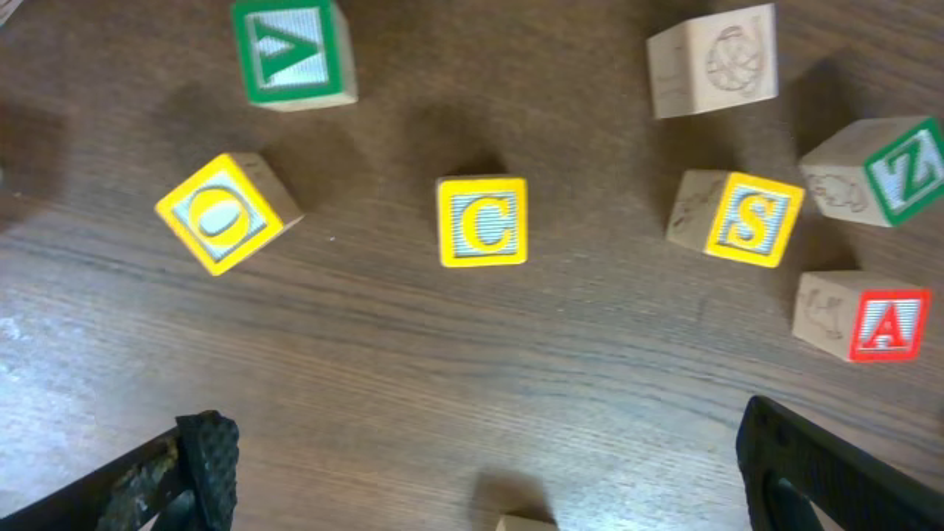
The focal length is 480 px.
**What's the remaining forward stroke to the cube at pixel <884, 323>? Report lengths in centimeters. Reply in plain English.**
Moving straight along its axis, the tool tip reaches the level of the cube at pixel <884, 323> after 9.0 cm.

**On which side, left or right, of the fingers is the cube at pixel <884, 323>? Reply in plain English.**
Relative to my fingers, the cube at pixel <884, 323> is on my right.

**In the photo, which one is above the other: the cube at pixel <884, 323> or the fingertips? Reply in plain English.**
The cube at pixel <884, 323> appears above the fingertips in the photo.

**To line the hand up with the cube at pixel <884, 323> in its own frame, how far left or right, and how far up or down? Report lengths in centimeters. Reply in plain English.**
To line the gripper up with the cube at pixel <884, 323> in its own frame, it should move 16.5 cm to the right and 3.2 cm down.

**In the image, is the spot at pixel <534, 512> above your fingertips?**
No.

